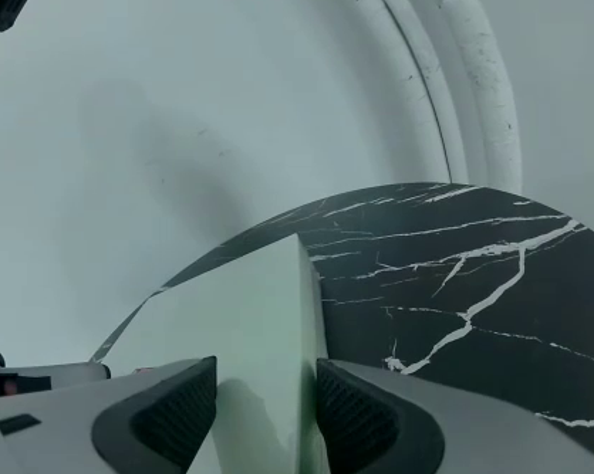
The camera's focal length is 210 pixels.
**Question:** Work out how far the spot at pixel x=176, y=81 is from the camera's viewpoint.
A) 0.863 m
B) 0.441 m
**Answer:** B) 0.441 m

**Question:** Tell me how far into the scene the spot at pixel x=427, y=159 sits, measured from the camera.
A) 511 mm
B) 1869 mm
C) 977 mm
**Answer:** A) 511 mm

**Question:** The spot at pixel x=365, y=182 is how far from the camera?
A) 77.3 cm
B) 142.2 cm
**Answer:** A) 77.3 cm

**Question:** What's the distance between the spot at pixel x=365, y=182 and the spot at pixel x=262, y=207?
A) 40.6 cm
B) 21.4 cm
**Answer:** A) 40.6 cm

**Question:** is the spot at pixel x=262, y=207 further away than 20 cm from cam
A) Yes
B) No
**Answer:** A) Yes

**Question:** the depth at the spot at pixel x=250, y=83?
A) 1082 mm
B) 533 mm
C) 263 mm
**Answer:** B) 533 mm

